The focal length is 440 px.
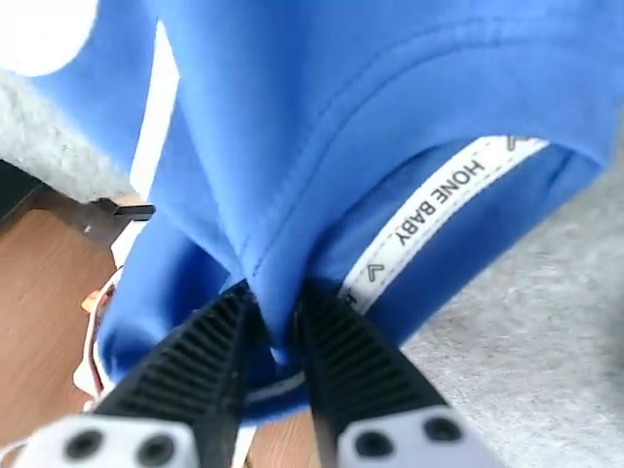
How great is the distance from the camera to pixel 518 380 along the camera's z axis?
22.3cm

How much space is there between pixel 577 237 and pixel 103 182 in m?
0.194

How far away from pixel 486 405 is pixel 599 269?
12.9 cm

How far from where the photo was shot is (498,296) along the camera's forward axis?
0.596ft

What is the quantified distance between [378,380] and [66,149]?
0.172m

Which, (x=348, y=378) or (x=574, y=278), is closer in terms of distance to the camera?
(x=348, y=378)

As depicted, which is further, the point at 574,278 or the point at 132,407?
the point at 574,278

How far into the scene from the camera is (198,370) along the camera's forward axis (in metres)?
0.094

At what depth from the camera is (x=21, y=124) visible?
189mm

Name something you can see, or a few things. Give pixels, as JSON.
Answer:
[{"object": "neck label", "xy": [439, 209]}]

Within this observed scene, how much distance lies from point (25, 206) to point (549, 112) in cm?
22.8

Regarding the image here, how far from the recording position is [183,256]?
0.135m

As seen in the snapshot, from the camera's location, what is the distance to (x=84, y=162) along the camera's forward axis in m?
0.198

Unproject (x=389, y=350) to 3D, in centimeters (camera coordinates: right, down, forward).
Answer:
(1.8, 2.7, 9.7)

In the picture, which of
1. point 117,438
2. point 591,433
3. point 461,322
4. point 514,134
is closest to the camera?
point 117,438

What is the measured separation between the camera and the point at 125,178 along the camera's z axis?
0.199 meters

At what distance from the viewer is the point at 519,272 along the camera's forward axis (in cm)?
16.8

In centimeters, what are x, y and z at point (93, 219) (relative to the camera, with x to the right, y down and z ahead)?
(-11.1, -0.4, 23.0)
